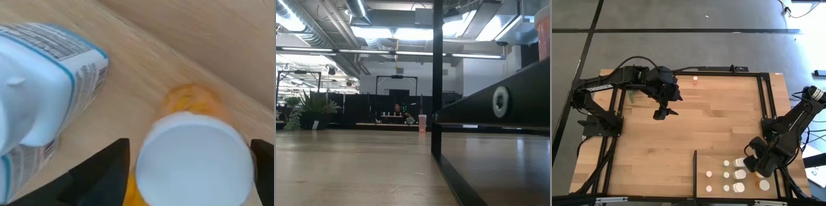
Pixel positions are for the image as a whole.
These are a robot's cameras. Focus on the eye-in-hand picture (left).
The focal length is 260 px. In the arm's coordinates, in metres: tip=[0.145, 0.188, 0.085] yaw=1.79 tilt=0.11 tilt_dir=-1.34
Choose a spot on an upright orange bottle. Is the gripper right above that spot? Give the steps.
Upright orange bottle: pixel (192, 167)
Where the gripper would land: (195, 147)
Offset right in the image ~ -0.001 m
Offset up in the image ~ -0.001 m
Image right, in the arm's axes = (cos(yaw), sin(yaw)) = (cos(1.79), sin(1.79)) = (-0.217, 0.976)
Image up, in the arm's axes = (-sin(yaw), cos(yaw)) = (-0.976, -0.217)
Move = offset right * image right + offset up * image up = -0.001 * (-0.217, 0.976) + (-0.001) * (-0.976, -0.217) = (0.001, -0.001) m
Goal = tip + move = (0.145, 0.188) + (0.001, -0.001) = (0.146, 0.187) m
Distance to move = sqrt(0.001**2 + (-0.001)**2) = 0.001 m
Lined up (within 0.02 m)? 0.001 < 0.02, so yes
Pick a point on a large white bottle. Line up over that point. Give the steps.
Large white bottle: pixel (1, 104)
Where the gripper would land: (195, 147)
Offset right in the image ~ -0.059 m
Offset up in the image ~ 0.028 m
Image right, in the arm's axes = (cos(yaw), sin(yaw)) = (cos(1.79), sin(1.79)) = (-0.217, 0.976)
Image up, in the arm's axes = (-sin(yaw), cos(yaw)) = (-0.976, -0.217)
Move = offset right * image right + offset up * image up = -0.059 * (-0.217, 0.976) + 0.028 * (-0.976, -0.217) = (-0.015, -0.064) m
Goal = tip + move = (0.145, 0.188) + (-0.015, -0.064) = (0.130, 0.124) m
Distance to move = sqrt((-0.015)**2 + (-0.064)**2) = 0.066 m
Lined up to begin with (within 0.02 m)? 0.066 >= 0.02, so no
